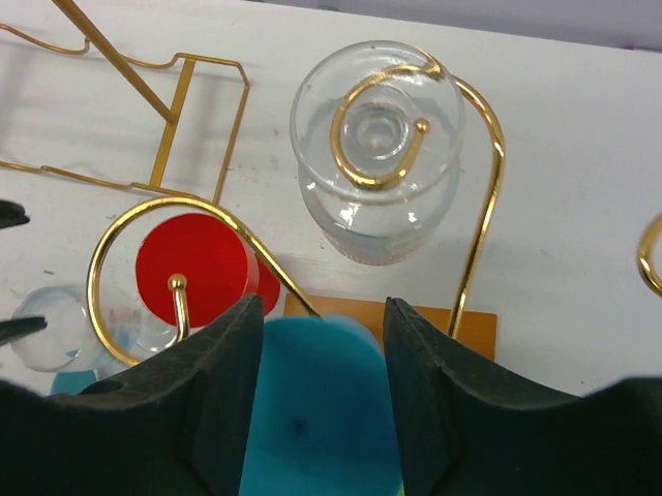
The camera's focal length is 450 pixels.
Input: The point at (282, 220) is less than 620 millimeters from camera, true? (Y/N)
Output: Y
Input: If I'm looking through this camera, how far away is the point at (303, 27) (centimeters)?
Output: 52.0 centimeters
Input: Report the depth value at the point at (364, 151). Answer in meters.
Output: 0.149 meters
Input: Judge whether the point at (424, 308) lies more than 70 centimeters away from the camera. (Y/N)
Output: N
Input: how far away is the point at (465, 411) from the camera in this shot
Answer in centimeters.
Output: 6.1 centimeters
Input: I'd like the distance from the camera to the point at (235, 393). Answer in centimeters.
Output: 10.3 centimeters
